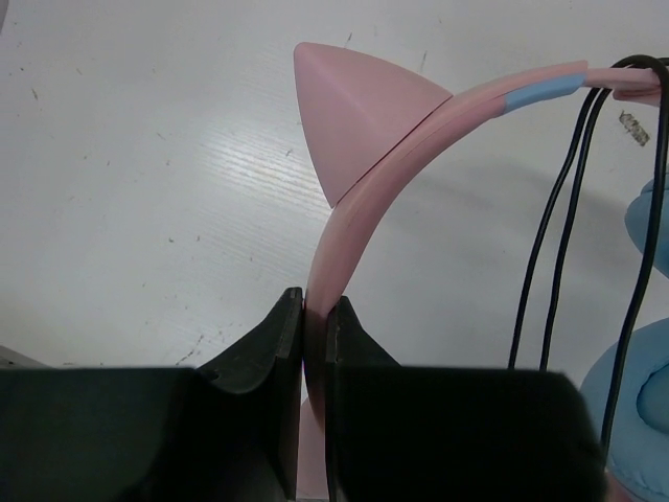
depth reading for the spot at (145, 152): 36.4 cm
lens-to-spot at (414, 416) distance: 3.2 cm
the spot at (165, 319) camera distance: 37.6 cm
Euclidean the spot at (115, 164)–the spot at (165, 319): 14.7 cm
